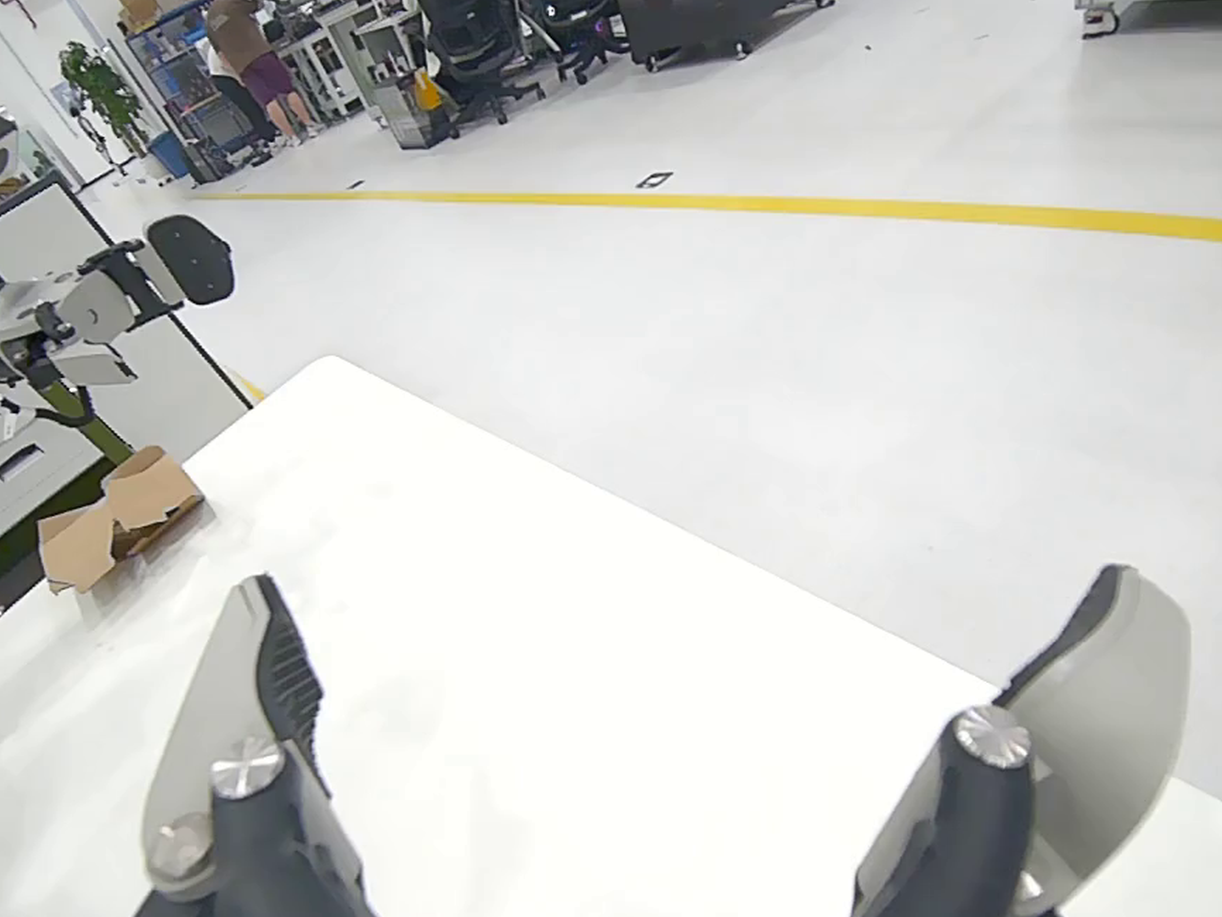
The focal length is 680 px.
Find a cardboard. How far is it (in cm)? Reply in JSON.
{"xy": [153, 493], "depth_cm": 59.9}
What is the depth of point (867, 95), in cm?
241.8
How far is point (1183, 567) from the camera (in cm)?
91.6
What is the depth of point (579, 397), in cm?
165.2
